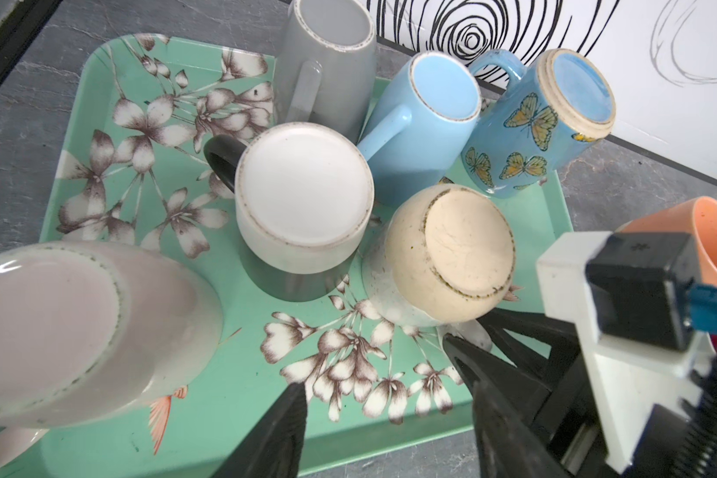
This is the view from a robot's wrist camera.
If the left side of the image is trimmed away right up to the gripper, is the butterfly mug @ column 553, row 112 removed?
no
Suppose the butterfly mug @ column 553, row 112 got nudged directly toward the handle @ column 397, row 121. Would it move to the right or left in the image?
left
